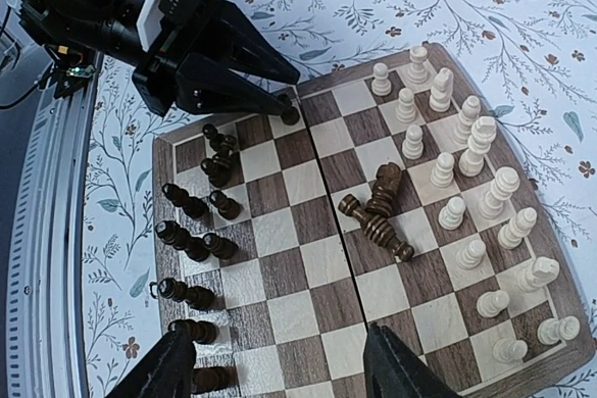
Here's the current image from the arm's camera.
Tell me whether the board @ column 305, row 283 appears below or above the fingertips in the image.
The board @ column 305, row 283 appears above the fingertips in the image.
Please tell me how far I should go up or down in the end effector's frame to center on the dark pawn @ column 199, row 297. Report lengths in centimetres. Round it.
It's 8 centimetres down.
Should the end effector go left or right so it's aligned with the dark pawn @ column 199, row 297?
Looks like left.
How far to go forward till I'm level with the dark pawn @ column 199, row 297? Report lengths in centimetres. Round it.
Close to 10 centimetres.
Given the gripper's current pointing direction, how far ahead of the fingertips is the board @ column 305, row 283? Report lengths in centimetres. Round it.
The board @ column 305, row 283: 10 centimetres.
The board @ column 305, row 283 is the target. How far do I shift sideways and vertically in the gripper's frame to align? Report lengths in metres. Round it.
Move 0.02 metres to the right and 0.07 metres down.
